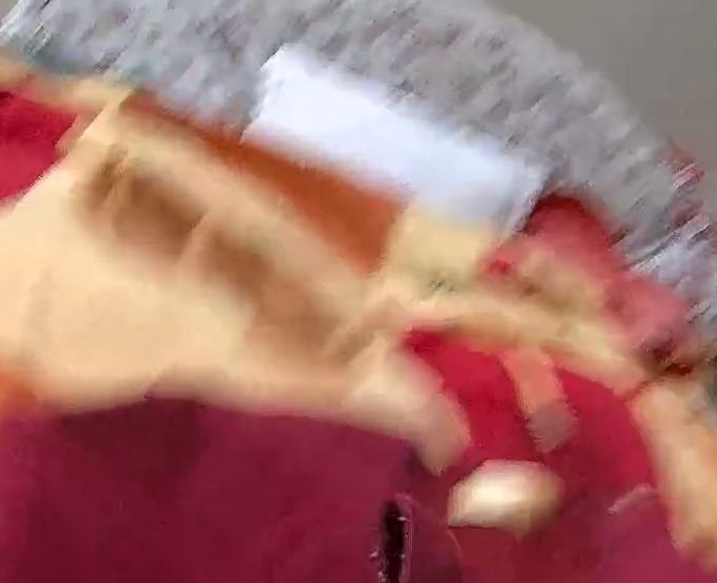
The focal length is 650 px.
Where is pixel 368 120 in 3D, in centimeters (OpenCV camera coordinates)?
(1.1, -23.1, 84.2)

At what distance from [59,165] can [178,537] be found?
0.852ft

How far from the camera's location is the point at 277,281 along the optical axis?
364mm

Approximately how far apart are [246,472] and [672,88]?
135.6 cm

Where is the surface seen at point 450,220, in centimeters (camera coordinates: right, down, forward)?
(8.2, -6.7, 58.6)

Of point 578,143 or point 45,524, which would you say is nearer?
point 45,524

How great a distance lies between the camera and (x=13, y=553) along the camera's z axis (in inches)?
5.96

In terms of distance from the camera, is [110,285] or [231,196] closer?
[110,285]

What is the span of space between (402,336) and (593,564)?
20.9 centimetres

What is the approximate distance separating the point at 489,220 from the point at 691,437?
429 mm

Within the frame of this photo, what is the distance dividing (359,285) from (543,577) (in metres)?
0.272

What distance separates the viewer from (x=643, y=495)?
0.399m

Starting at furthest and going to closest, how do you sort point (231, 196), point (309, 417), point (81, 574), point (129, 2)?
1. point (129, 2)
2. point (231, 196)
3. point (309, 417)
4. point (81, 574)

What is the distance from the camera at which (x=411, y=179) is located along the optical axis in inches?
32.68

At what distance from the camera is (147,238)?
0.341 meters

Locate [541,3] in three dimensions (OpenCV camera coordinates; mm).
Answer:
(341, -591, 1157)

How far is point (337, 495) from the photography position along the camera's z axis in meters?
0.233

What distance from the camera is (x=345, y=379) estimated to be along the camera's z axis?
302 millimetres

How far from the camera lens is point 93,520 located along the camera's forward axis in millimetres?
176

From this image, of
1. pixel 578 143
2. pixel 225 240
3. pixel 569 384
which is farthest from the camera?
pixel 578 143

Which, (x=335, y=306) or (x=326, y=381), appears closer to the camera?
(x=326, y=381)

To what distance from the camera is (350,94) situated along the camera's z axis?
2.797ft

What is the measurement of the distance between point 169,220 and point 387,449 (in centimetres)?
19.0
